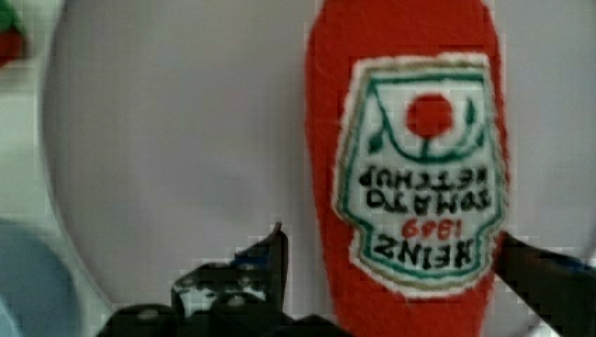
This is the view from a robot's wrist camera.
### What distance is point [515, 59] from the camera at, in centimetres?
18.6 centimetres

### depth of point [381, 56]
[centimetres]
13.1 centimetres

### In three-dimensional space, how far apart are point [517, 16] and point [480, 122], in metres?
0.080 metres

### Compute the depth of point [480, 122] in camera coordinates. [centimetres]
13.2 centimetres

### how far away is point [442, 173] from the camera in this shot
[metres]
0.135 metres

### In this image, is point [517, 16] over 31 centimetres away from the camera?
no

